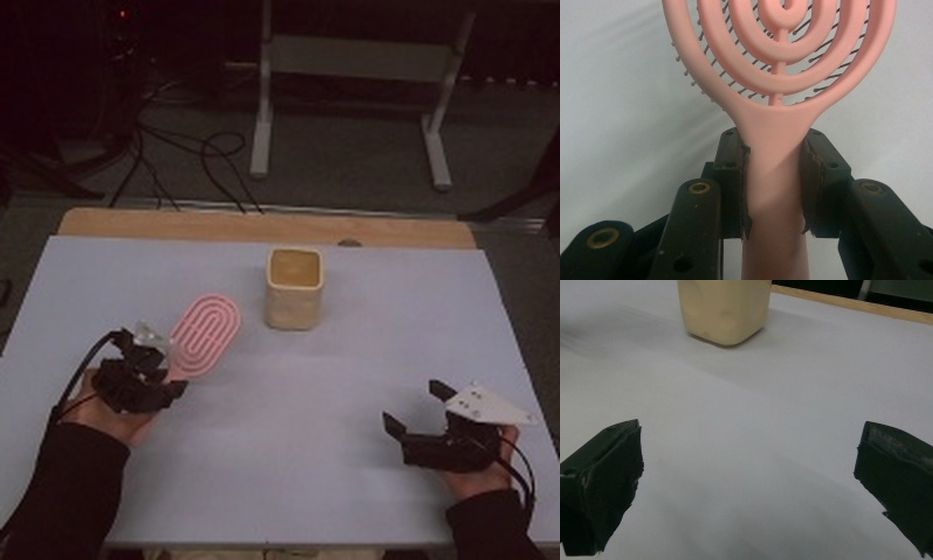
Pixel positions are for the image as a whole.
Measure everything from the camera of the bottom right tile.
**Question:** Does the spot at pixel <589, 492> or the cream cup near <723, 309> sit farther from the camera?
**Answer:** The cream cup near <723, 309>

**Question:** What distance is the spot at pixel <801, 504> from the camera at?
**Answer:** Approximately 15.7 cm

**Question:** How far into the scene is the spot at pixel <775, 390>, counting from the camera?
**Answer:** Approximately 23.4 cm

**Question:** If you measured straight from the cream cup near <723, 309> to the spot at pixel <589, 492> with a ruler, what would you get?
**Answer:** Approximately 23.0 cm

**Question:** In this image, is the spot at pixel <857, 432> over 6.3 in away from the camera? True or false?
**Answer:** True

